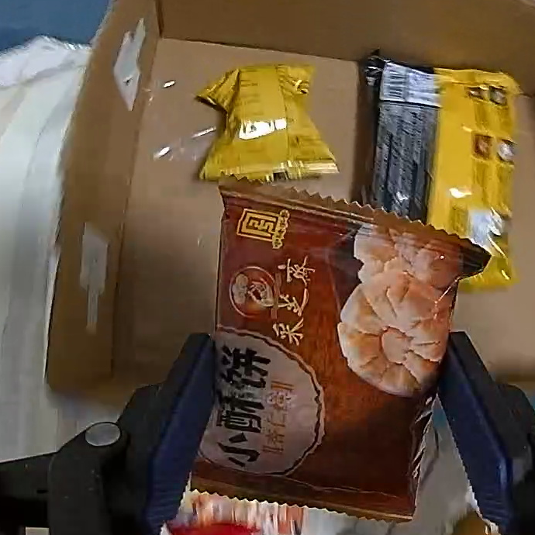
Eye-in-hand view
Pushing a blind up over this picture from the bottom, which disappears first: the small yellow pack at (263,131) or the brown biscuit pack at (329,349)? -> The brown biscuit pack
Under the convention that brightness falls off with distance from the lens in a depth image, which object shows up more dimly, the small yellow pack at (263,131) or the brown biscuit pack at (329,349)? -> The small yellow pack
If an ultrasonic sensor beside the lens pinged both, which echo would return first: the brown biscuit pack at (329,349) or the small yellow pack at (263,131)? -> The brown biscuit pack
